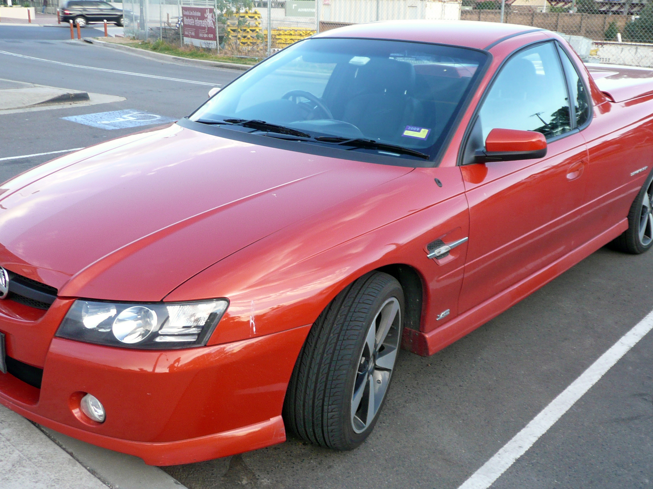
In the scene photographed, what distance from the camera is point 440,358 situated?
3551 mm

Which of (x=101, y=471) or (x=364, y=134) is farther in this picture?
(x=364, y=134)

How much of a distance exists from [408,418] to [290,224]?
3.74ft

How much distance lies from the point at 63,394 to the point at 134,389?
29cm

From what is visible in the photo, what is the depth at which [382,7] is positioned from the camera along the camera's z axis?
2221 cm

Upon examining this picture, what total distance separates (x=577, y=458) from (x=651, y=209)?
300cm

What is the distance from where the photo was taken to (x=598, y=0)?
20.1 meters

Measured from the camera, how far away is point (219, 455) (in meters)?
2.25

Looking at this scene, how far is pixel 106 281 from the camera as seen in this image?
7.10ft

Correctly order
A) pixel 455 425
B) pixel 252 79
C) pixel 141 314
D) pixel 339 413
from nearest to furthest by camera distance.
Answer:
1. pixel 141 314
2. pixel 339 413
3. pixel 455 425
4. pixel 252 79

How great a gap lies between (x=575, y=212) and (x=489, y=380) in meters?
1.18

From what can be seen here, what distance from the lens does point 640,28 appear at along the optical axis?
1659 cm

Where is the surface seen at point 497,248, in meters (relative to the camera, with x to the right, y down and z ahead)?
(0.82, 0.02, 3.22)

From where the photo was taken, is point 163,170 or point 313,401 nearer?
point 313,401

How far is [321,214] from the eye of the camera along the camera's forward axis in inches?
98.3

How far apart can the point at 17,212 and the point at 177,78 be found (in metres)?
13.6

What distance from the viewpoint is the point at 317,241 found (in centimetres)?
239

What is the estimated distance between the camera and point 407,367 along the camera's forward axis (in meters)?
3.45

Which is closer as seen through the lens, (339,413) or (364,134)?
(339,413)

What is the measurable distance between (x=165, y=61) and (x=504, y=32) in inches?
746

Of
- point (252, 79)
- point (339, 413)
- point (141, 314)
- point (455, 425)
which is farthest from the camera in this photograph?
point (252, 79)

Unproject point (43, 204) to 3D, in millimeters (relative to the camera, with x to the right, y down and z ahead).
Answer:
(-1153, -162, 2725)

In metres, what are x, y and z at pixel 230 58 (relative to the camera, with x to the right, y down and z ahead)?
(-3.02, -5.88, 21.10)
